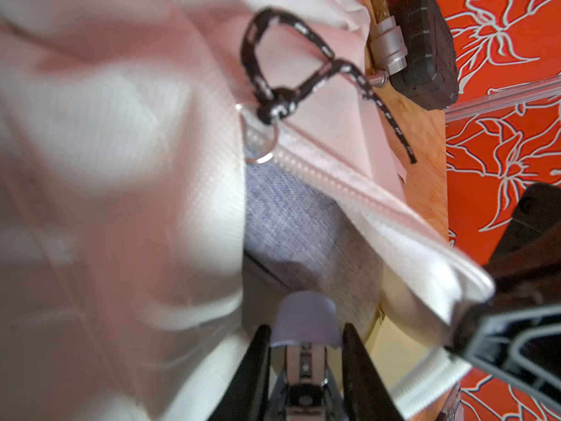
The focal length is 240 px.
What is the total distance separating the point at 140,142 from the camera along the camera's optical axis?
71 millimetres

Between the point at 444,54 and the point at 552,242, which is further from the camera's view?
the point at 444,54

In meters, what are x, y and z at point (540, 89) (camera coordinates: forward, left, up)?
(0.553, -0.699, 0.303)

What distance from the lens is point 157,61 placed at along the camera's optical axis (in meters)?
0.06

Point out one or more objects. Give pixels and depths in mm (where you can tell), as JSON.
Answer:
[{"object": "small lavender pouch", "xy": [304, 316]}, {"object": "bag", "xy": [126, 164], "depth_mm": 74}]

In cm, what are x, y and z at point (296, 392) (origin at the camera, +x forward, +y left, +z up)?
(6.8, -0.5, -4.8)

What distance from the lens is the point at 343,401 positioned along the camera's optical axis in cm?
6.8

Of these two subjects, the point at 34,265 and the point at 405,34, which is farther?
the point at 405,34

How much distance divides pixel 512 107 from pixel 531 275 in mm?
867

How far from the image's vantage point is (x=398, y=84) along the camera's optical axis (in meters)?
0.37

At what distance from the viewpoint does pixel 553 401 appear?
62mm

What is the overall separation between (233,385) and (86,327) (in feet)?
0.29

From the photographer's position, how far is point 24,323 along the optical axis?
0.342 feet

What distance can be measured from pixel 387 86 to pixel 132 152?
1.341 feet

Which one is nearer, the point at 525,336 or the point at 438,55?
the point at 525,336

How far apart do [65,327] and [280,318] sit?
96mm

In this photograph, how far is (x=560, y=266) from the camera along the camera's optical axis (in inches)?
2.32

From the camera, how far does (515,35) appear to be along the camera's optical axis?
44.4 centimetres
